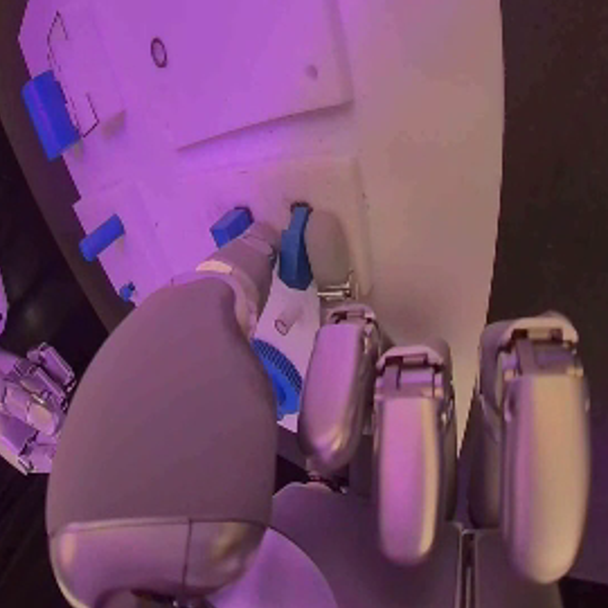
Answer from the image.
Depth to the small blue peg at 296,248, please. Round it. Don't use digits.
thirteen centimetres
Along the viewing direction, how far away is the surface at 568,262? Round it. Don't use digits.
nine centimetres
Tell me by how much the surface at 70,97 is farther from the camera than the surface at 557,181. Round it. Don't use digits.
nine centimetres
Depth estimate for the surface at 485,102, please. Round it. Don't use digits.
eight centimetres
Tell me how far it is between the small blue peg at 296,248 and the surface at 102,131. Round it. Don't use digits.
nineteen centimetres
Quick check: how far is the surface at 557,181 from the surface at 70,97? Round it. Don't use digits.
twenty-nine centimetres
